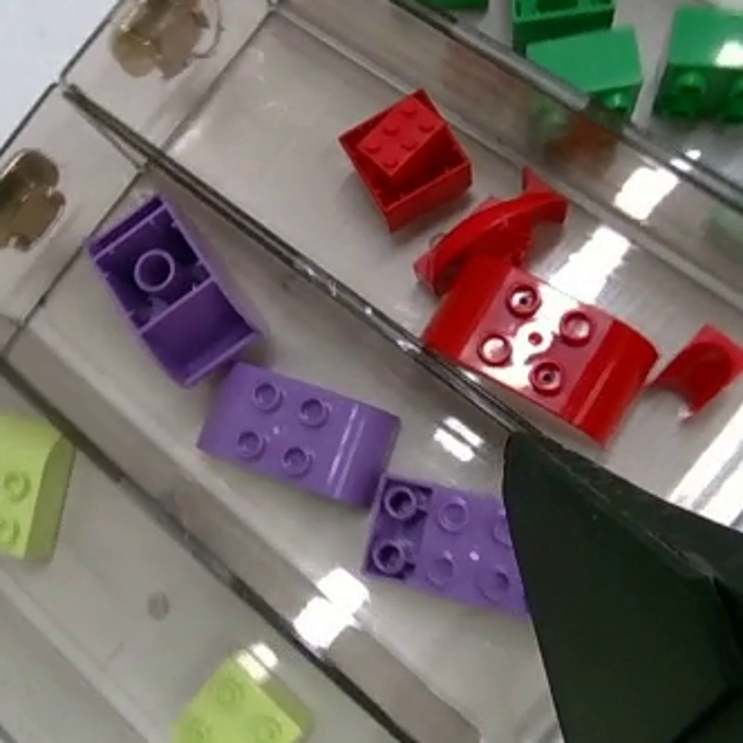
In the real world, how wide is the red lego at (x=569, y=356)? Measure in millimeters. A rough figure will do. -> ~31 mm
In the real world, how wide is the purple brick at (x=296, y=433)? Measure in millimeters. A rough figure will do. -> ~31 mm
Quick question, how long is the red lego at (x=569, y=356)? Measure in millimeters. A rough figure will do. -> ~60 mm
Which has the larger depth value, the yellow-green lego at (x=27, y=455) or the red lego at (x=569, y=356)? -> the yellow-green lego
